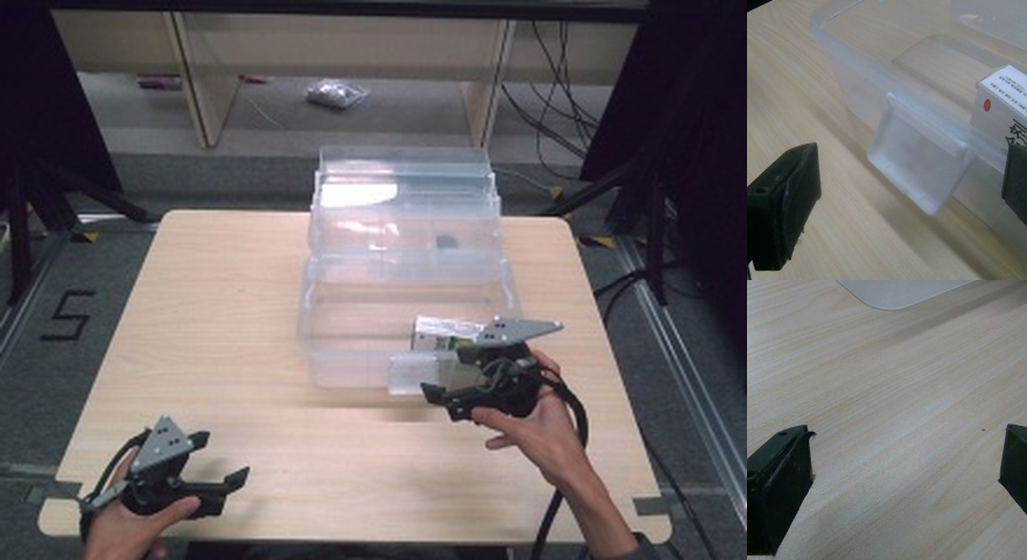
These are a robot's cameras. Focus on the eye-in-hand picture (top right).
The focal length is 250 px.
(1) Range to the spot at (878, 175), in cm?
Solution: 24.1
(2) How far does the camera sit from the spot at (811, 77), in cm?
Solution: 33.9
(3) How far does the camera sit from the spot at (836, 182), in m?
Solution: 0.242
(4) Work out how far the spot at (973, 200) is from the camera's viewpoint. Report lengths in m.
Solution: 0.193
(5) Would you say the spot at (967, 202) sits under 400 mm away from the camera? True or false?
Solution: True
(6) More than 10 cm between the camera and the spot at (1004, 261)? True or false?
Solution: True
